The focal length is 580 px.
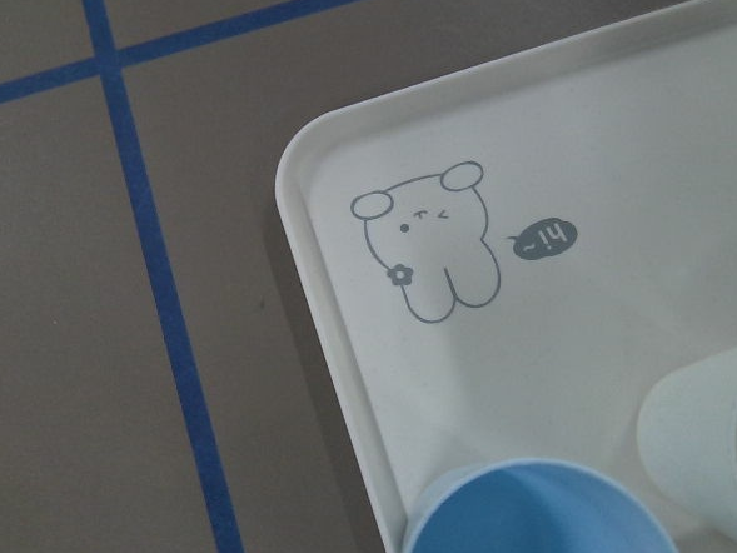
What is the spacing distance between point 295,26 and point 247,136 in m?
0.059

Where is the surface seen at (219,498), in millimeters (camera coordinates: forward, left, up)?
(230, 60, -89)

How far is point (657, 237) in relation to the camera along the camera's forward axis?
9.88 inches

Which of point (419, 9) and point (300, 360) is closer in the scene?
point (300, 360)

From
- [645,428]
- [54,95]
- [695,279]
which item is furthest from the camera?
[54,95]

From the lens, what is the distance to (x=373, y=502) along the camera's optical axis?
0.725 ft

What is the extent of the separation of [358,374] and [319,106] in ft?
0.401

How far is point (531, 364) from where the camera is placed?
0.239m

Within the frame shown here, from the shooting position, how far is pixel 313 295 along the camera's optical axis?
23.9 centimetres

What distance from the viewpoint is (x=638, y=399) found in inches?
9.29

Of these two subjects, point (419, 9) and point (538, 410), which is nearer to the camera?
point (538, 410)

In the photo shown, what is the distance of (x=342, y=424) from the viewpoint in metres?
0.236

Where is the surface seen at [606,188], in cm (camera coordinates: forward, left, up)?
(25.6, -10.3, 3.8)

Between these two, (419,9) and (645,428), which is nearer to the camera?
(645,428)

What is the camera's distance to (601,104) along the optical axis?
0.867 feet

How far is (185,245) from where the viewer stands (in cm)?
25.2

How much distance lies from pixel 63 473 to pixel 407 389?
0.144m

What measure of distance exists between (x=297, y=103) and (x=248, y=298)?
0.304ft

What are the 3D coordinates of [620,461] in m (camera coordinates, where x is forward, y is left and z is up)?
(0.230, -0.100, -0.073)

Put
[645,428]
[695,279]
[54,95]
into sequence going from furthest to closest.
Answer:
[54,95] > [695,279] > [645,428]

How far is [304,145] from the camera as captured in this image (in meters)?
0.254

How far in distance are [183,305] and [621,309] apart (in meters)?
0.184

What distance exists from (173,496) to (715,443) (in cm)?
19.3
